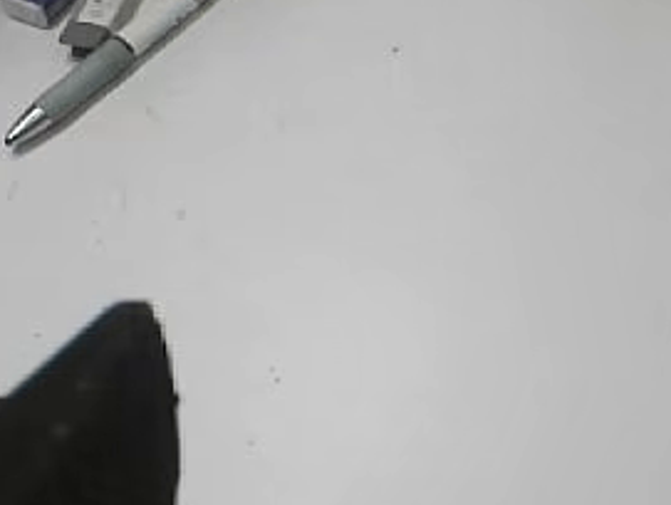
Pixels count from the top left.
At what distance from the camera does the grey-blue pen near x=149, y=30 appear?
44.8cm
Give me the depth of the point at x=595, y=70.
42.9cm
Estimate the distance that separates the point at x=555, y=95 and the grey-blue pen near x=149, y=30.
14.9cm
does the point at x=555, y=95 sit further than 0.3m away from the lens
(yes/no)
Yes
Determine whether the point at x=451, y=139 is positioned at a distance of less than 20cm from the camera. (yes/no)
No
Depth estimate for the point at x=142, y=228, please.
40.9cm
